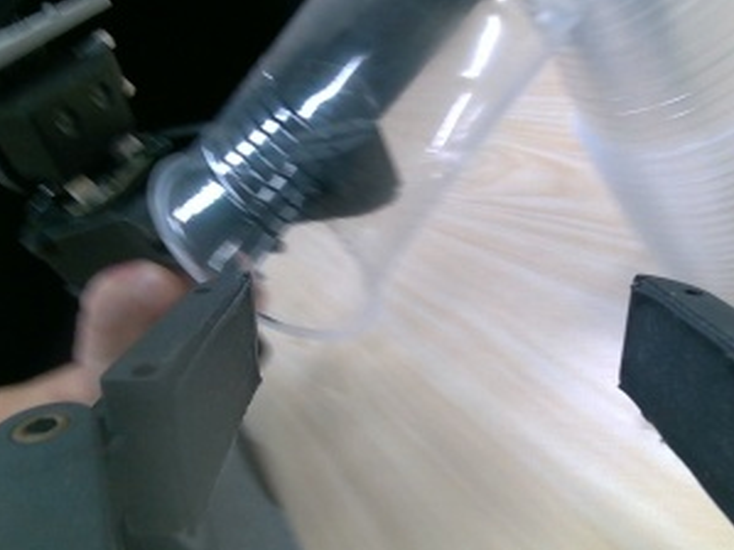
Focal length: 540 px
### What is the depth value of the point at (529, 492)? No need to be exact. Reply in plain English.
The camera is 21 cm from the point at (529, 492).

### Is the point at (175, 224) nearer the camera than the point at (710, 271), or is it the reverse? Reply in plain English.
The point at (175, 224) is closer to the camera.

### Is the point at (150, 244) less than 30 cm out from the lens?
yes

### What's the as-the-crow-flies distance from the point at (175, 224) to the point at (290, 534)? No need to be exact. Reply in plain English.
Estimated: 20 cm.

